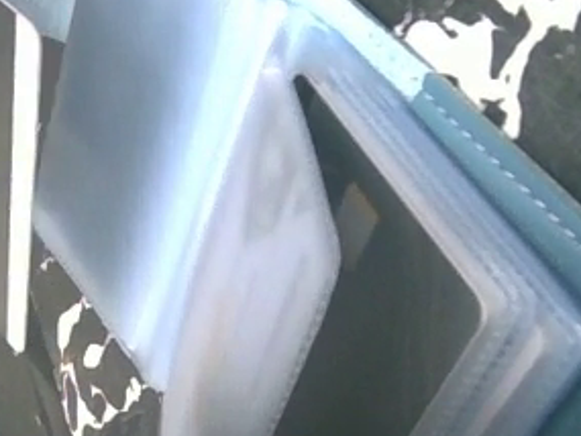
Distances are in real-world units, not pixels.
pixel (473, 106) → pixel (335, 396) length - 47 mm
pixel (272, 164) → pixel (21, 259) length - 63 mm
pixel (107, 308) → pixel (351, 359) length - 92 mm
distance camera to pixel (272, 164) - 140 mm
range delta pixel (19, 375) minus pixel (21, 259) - 145 mm
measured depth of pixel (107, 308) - 206 mm
